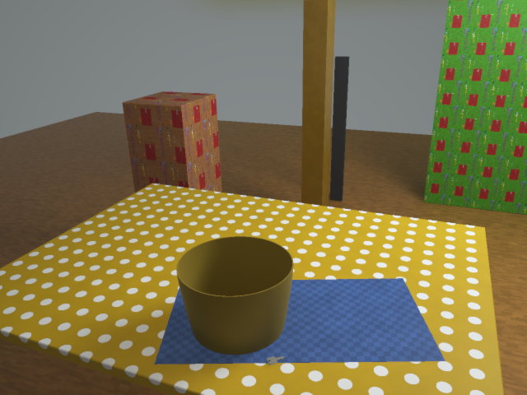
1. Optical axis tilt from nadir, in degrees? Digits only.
68
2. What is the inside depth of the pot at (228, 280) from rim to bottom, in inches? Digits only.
6.0
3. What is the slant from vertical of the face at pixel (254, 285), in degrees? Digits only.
9
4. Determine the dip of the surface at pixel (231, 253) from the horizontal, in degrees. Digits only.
84
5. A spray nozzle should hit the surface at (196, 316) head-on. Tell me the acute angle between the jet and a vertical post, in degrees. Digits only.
82
